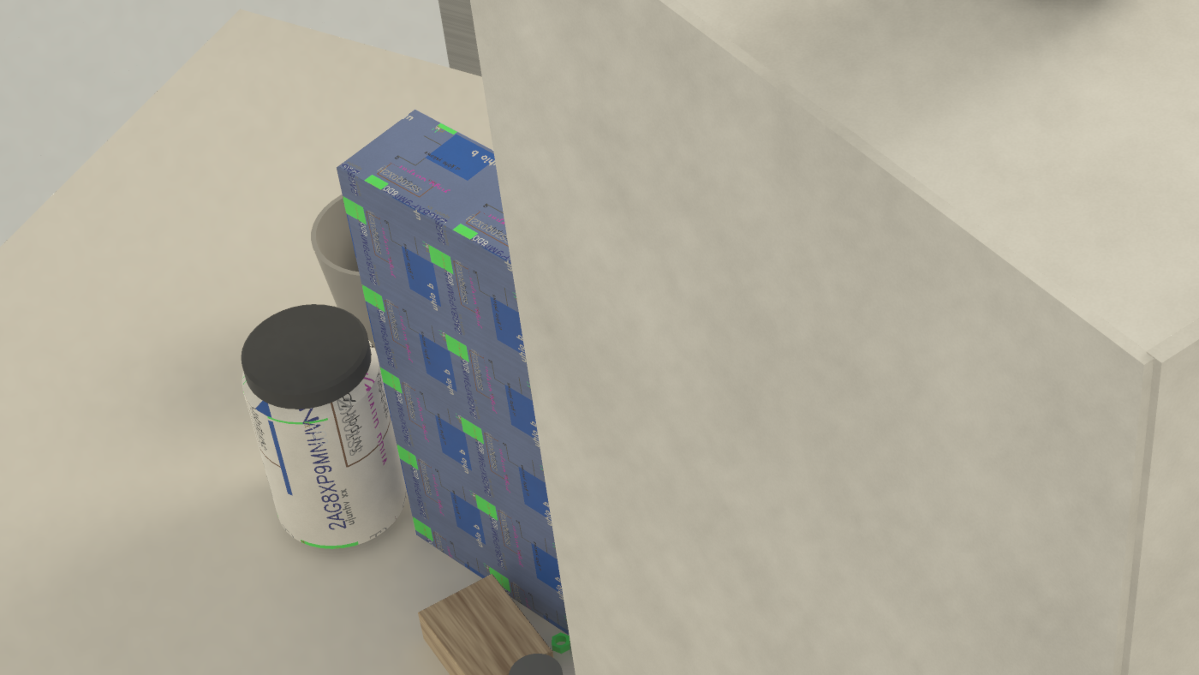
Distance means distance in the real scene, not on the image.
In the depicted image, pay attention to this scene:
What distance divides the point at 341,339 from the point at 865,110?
0.644 m

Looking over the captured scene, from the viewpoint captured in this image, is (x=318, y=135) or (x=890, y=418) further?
(x=318, y=135)

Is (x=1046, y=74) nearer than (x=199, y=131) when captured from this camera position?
Yes

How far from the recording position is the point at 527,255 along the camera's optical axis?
3.105ft

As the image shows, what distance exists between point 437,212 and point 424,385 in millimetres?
137

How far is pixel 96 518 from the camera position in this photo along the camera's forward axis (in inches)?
55.26

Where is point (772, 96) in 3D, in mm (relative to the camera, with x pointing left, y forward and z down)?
(-52, 717, -72)

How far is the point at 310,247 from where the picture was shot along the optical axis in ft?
5.109

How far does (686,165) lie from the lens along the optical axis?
78.9cm

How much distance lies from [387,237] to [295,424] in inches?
6.14

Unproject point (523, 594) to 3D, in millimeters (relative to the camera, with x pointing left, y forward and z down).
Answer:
(42, 1319, 142)

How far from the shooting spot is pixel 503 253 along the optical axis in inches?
44.12

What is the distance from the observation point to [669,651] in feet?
3.372

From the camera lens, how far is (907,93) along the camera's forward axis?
705 millimetres

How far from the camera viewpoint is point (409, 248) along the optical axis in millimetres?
1174

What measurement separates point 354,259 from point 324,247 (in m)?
0.037

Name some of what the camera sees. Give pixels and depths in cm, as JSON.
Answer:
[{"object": "nut", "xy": [558, 639], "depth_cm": 130.6}]

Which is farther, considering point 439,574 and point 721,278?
point 439,574
